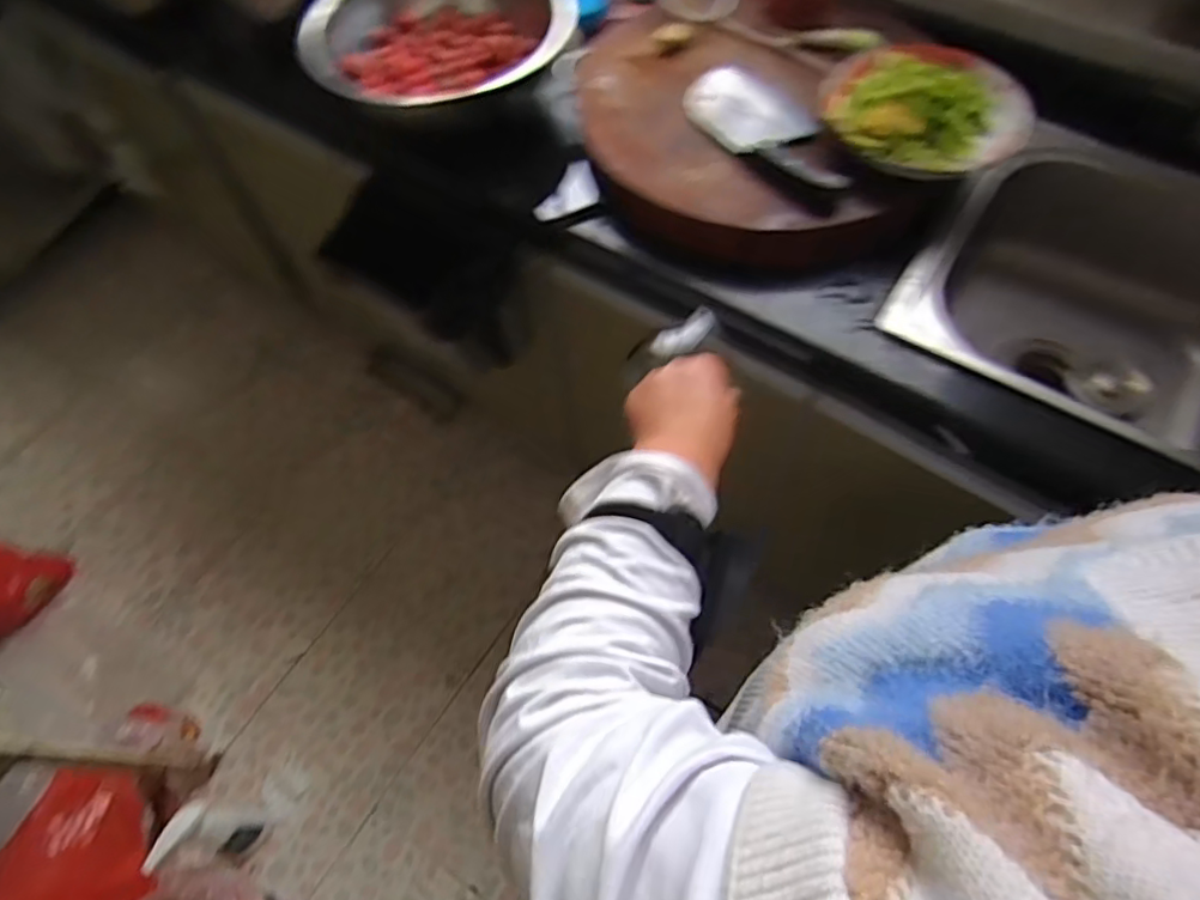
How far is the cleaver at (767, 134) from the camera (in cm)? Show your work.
Opposite edges: (689, 87), (851, 181)
Real size ≈ 21.0 cm
Apparent size = √((851 - 689)² + (181 - 87)²) = 187 px
Focal length ≈ 700 px
Depth = focal length · real size / apparent size = 700 · 21.0 / 187 = 78.6 cm
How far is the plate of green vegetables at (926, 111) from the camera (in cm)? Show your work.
Opposite edges: (819, 111), (1034, 111)
Real size ≈ 23.6 cm
Apparent size = 1034 - 819 = 215 px
Depth = focal length · real size / apparent size = 700 · 23.6 / 215 = 76.8 cm
